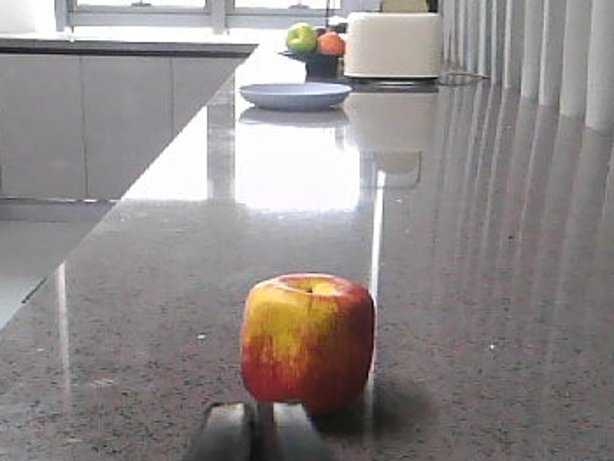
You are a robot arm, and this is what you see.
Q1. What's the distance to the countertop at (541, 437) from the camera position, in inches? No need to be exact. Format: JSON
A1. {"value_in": 17}

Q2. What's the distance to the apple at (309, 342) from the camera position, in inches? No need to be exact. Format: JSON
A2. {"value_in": 16}

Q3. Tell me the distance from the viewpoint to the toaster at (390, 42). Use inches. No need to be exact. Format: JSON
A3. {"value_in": 83}

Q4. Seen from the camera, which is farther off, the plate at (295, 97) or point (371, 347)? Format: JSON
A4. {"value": "plate at (295, 97)"}

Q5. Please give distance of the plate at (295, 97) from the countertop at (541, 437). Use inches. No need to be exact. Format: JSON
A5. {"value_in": 49}

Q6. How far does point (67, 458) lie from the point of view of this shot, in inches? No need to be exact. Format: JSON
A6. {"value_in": 15}

